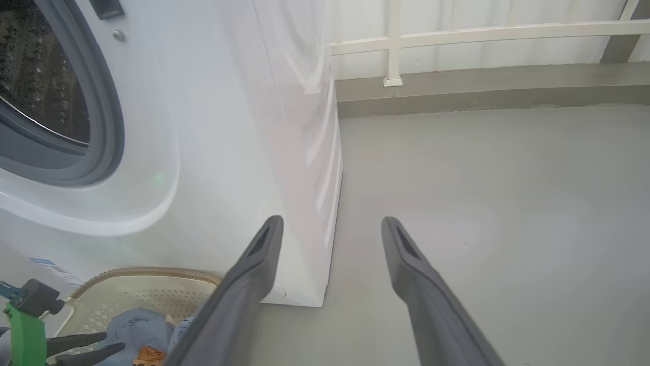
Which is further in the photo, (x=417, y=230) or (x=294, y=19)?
(x=417, y=230)

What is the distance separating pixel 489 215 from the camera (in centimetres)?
56.7

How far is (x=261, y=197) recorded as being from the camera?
264mm

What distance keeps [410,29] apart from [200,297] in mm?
1134

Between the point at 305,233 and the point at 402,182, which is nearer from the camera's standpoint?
the point at 305,233

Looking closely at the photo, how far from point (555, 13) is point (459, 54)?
338mm

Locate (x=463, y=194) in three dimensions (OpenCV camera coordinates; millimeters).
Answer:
(353, -22, 632)

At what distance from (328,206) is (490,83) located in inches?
35.67

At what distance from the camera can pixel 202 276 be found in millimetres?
384

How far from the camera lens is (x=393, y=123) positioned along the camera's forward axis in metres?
0.956

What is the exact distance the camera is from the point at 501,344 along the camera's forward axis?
372mm

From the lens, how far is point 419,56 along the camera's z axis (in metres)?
1.083

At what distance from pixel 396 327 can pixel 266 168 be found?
0.352 metres

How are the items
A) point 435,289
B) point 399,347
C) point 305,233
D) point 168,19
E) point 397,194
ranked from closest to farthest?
point 435,289
point 168,19
point 305,233
point 399,347
point 397,194

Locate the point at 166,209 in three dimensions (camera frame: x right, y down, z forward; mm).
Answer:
(-190, 8, 299)

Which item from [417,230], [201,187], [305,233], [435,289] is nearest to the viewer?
[435,289]

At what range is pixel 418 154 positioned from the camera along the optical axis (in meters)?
0.787

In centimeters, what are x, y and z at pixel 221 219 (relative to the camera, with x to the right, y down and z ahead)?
(-12.3, 1.9, 29.9)

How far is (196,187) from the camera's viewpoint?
0.266 m

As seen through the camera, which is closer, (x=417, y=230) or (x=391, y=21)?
(x=417, y=230)

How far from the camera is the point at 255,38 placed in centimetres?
19.7

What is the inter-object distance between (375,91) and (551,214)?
0.758m

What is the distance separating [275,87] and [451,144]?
729 mm
